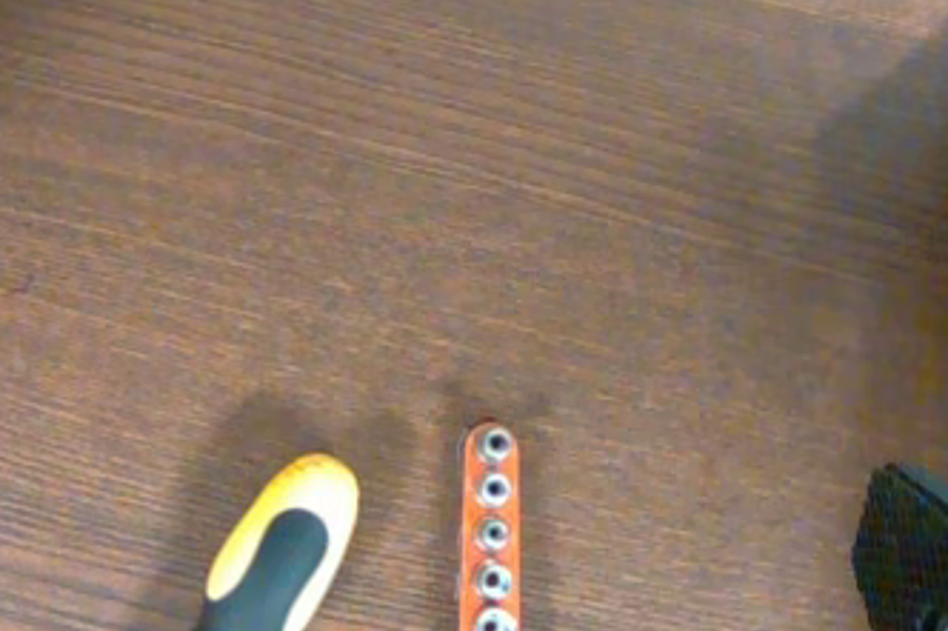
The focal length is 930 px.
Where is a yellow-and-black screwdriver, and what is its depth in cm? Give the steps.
Pixel: (275, 563)
Endpoints: (216, 562), (313, 616)
Span in the image = sqrt((313 - 216)^2 + (616 - 562)^2) = 111 px
Actual span: about 3.0 cm
Depth = focal length * actual span / span in the image = 930 * 3.0 / 111 = 25.1 cm
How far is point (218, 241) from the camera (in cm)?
30.7
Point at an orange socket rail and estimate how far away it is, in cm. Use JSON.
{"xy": [492, 449], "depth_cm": 27.2}
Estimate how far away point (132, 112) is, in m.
0.321
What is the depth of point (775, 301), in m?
0.317
